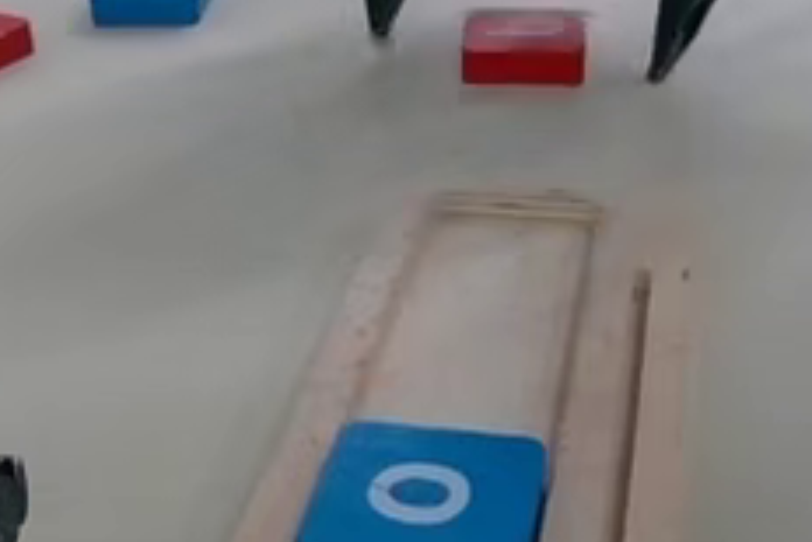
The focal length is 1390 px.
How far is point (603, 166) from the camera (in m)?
0.291
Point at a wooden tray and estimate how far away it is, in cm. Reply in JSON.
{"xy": [530, 316], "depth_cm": 23.0}
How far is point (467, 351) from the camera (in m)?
0.222
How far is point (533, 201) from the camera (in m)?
0.265
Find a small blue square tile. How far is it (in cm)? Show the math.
Location: (414, 508)
Opposite edges: (315, 489), (536, 524)
Apparent size = sqrt((536 - 315)^2 + (524 - 489)^2) = 224 px
True size: about 2.9 cm
Depth = focal length * true size / apparent size = 1390 * 2.9 / 224 = 18.0 cm
